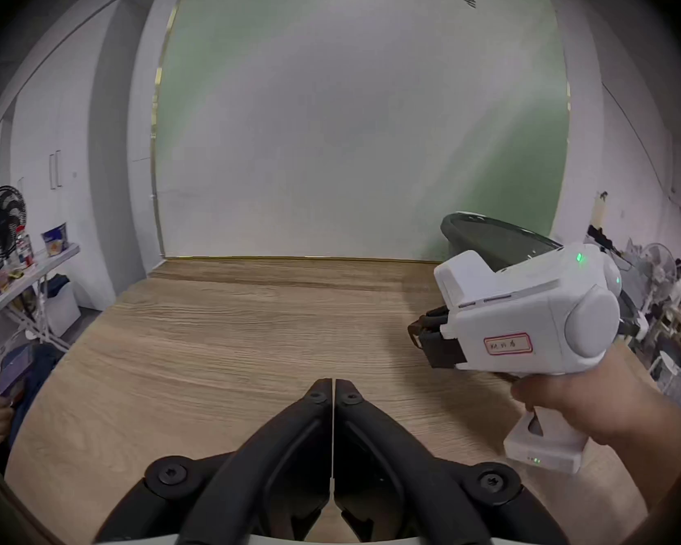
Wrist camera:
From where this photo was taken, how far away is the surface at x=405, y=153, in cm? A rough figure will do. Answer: 44
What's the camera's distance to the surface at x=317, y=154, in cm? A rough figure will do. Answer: 42
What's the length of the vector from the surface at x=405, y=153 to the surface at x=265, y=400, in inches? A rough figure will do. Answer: 20
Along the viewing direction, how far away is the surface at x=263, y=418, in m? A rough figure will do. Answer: 0.19
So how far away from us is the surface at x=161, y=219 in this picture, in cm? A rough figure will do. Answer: 42
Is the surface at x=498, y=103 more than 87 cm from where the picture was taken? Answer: Nope
